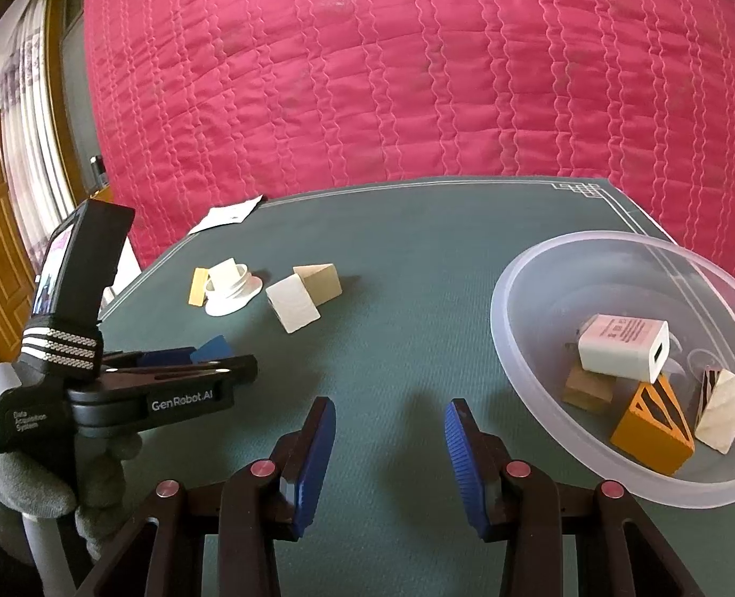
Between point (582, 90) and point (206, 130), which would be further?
point (206, 130)

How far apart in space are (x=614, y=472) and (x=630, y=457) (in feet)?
0.157

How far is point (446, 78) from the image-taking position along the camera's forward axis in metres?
0.432

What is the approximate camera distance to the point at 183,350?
226 mm

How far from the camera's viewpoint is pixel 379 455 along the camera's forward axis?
0.152m

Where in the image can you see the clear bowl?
(536,402)

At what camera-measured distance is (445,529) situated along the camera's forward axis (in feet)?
0.369

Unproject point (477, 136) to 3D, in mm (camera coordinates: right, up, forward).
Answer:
(176, 271, 474)

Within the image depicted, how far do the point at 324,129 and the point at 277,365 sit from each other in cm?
46.4

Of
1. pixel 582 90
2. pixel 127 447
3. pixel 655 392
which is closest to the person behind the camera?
pixel 655 392

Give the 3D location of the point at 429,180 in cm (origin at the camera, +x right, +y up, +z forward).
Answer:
(9.9, 19.4, 50.8)

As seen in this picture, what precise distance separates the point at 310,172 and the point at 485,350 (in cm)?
50.3

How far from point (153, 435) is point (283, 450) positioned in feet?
0.581

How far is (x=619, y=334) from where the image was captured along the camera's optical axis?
123 mm

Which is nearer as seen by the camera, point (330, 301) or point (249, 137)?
point (330, 301)

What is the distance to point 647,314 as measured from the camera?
178 mm

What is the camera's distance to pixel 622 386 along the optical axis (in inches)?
5.47

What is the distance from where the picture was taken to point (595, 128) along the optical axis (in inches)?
15.54
